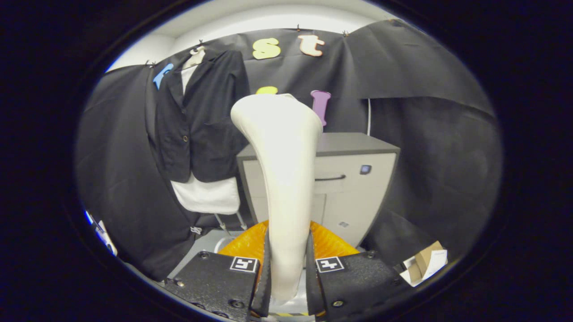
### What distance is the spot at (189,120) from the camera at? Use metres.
0.409 meters.

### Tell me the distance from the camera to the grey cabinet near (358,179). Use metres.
0.445 meters.

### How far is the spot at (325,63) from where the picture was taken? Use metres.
0.737 meters.

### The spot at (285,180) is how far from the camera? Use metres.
0.116 meters.

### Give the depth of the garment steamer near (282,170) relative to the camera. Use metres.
0.117 meters.

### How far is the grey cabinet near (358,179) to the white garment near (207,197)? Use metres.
0.555 meters.

